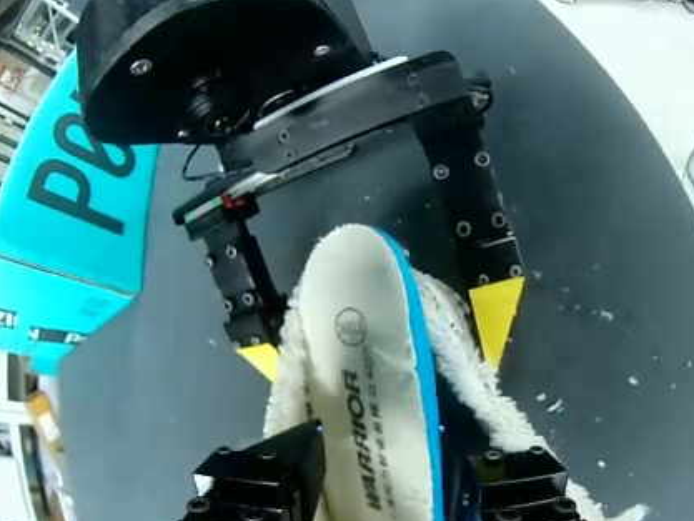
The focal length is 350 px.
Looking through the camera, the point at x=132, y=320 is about 27.0 cm away.
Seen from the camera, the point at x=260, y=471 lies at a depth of 7.2 cm.
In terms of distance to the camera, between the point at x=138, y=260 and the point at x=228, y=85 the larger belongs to the point at x=138, y=260.
